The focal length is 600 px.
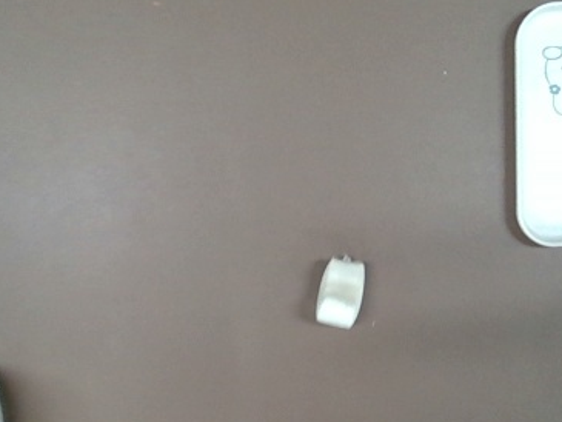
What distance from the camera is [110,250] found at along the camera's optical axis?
57.0 centimetres

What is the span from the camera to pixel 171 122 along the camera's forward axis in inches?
22.59

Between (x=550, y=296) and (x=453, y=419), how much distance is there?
15.2 centimetres

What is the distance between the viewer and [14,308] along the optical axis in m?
0.57

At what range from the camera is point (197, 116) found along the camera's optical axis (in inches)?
22.63

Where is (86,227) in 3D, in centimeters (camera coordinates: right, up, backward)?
(-18.8, -1.6, -57.0)

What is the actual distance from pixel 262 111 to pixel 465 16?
0.21 meters

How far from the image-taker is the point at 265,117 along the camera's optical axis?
57.7 centimetres

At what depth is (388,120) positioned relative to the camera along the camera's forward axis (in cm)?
58.2

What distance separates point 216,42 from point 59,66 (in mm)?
151

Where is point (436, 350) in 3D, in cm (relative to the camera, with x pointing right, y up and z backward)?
(15.1, -13.7, -58.1)

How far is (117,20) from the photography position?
0.57 m

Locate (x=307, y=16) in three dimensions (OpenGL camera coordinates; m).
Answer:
(0.023, 0.180, -0.580)

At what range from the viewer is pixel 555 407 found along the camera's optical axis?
585 mm

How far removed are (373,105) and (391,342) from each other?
228 millimetres

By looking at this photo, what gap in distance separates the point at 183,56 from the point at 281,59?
0.299 feet

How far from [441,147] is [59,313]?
1.318ft

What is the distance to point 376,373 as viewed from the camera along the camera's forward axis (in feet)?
1.90
